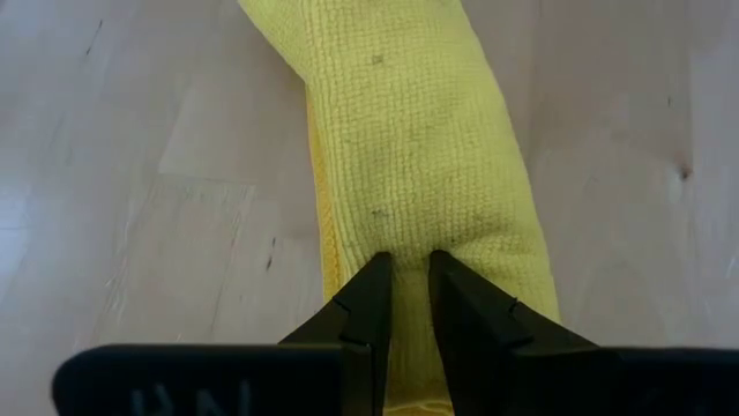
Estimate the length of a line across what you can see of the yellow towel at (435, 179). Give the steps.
Physical size ≈ 5.8 cm
Edges: (319, 213), (519, 155)
Apparent size = √((519 - 319)² + (213 - 155)²) = 208 px
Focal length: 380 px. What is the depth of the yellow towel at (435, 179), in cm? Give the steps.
Distance from the camera = focal length × physical size / apparent size = 380 × 5.8 / 208 = 10.6 cm
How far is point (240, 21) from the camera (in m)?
0.150
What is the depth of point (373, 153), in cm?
10.0
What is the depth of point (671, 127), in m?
0.103
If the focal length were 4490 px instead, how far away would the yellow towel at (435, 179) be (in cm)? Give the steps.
Distance from the camera = focal length × physical size / apparent size = 4490 × 5.8 / 208 = 125.2 cm
